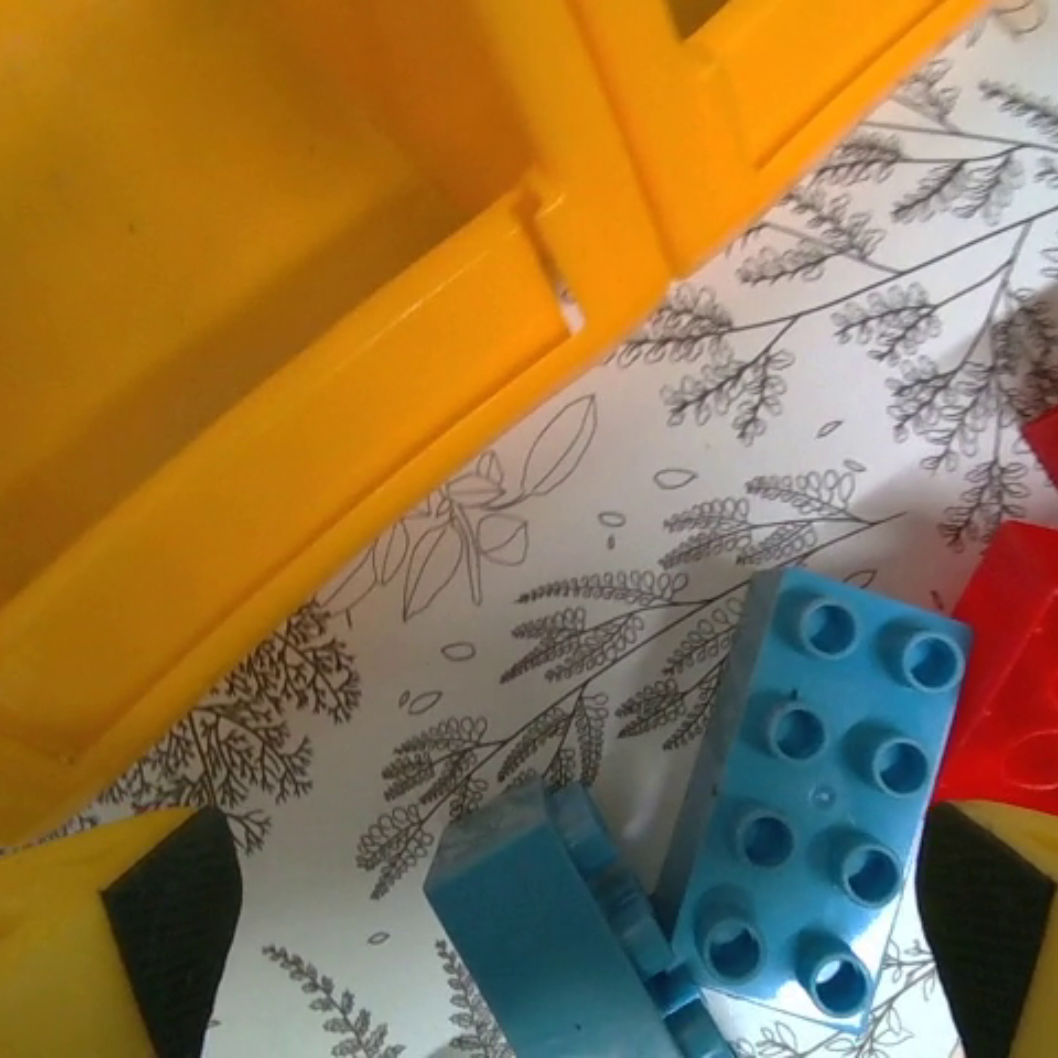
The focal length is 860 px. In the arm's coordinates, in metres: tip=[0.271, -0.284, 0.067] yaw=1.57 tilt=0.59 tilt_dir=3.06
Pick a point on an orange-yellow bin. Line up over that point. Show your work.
Orange-yellow bin: pixel (206, 270)
Where the gripper would land: (562, 797)
Offset right in the image ≈ -0.060 m
Offset up in the image ≈ 0.087 m
Image right, in the arm's axes = (cos(yaw), sin(yaw)) = (cos(1.57), sin(1.57)) = (0.001, 1.000)
Image up, in the arm's axes = (-sin(yaw), cos(yaw)) = (-1.000, 0.001)
Move = offset right × image right + offset up × image up = -0.060 × (0.001, 1.000) + 0.087 × (-1.000, 0.001) = (-0.087, -0.060) m
New position = tip + move = (0.271, -0.284) + (-0.087, -0.060) = (0.184, -0.344) m
Length of the move = √((-0.087)² + (-0.060)²) = 0.106 m
Already lined up (within 0.02 m)? 0.106 ≥ 0.02, so no
